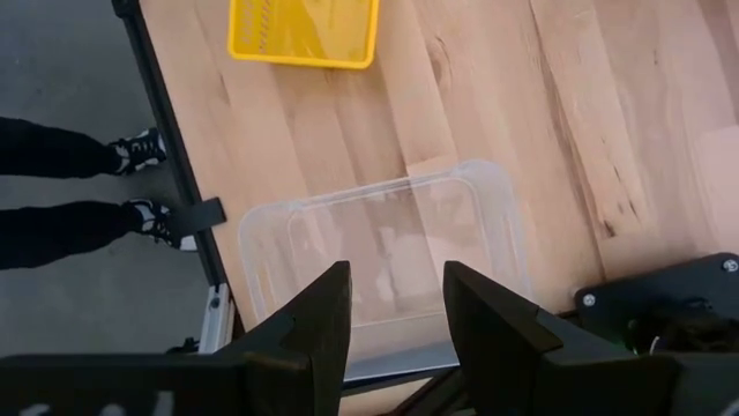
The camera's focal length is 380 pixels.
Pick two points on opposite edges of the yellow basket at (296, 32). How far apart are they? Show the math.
True size: about 11.3 cm
Opposite edges: (229, 34), (375, 34)
Apparent size = 375 - 229 = 146 px
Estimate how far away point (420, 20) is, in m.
0.324
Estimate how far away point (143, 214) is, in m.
1.105
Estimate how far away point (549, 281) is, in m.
0.332
